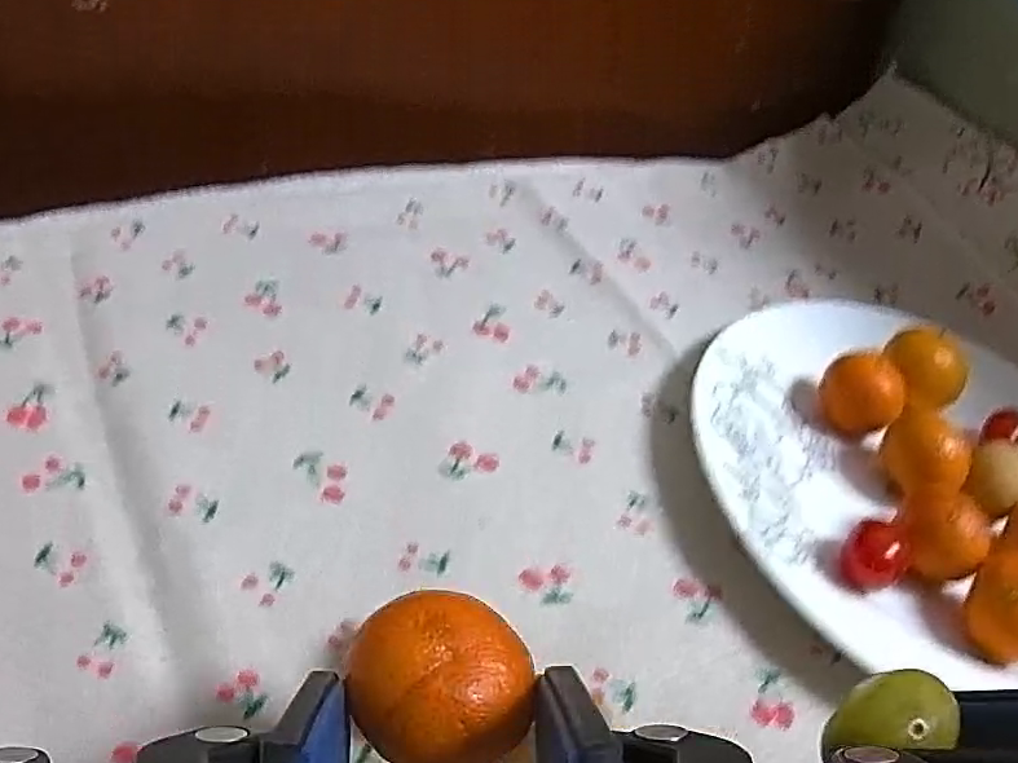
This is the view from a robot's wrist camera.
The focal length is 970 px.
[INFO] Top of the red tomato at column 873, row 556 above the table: 25 mm
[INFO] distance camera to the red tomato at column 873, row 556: 252 mm
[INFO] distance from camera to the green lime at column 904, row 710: 159 mm
